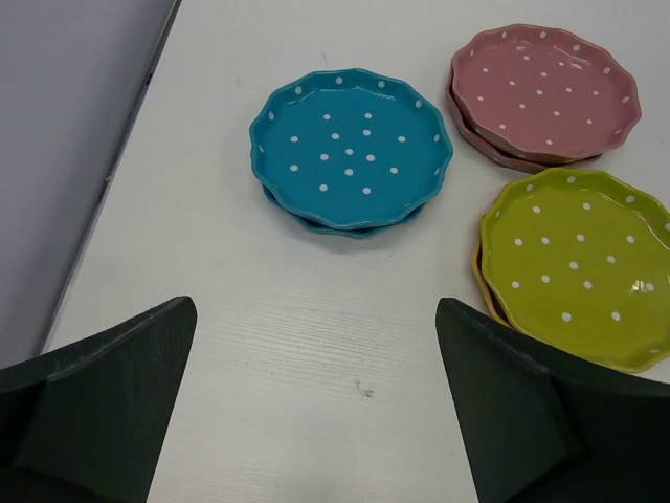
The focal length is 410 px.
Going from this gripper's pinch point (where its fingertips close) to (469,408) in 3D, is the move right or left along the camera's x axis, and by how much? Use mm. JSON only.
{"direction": "right", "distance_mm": 45}

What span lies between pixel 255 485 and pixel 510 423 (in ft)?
0.977

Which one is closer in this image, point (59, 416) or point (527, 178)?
point (59, 416)

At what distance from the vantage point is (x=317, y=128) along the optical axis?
413mm

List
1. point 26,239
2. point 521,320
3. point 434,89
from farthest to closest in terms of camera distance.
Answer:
point 434,89 > point 26,239 > point 521,320

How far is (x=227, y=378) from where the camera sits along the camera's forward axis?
356mm

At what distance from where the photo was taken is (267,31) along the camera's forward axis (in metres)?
0.491

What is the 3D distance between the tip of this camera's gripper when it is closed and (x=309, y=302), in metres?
0.232

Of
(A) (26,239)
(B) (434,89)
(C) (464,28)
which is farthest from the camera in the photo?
(C) (464,28)

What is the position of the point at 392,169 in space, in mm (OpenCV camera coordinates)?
(59, -85, 393)

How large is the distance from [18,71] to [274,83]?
0.238 meters

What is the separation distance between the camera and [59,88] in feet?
1.268

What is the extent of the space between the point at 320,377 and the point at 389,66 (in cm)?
35.7

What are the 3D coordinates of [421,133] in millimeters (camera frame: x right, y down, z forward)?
(91, -125, 410)

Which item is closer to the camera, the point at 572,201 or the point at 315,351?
the point at 315,351

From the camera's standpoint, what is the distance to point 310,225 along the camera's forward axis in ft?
1.244

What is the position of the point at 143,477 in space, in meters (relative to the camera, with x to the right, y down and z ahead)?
(-0.051, 0.059, 0.110)

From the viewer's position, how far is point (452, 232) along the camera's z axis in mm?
405

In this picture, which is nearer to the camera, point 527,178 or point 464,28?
point 527,178

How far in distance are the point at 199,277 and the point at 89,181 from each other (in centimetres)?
17.0

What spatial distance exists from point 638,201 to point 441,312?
0.354 meters

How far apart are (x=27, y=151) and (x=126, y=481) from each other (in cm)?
37.3

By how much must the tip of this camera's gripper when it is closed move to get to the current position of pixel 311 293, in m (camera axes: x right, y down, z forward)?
(-0.013, 0.016, 0.233)

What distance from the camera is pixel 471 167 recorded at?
0.431m

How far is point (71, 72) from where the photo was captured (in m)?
0.399

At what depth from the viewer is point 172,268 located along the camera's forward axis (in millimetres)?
389

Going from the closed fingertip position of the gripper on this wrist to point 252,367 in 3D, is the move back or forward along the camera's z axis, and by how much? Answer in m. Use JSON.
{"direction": "forward", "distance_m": 0.211}
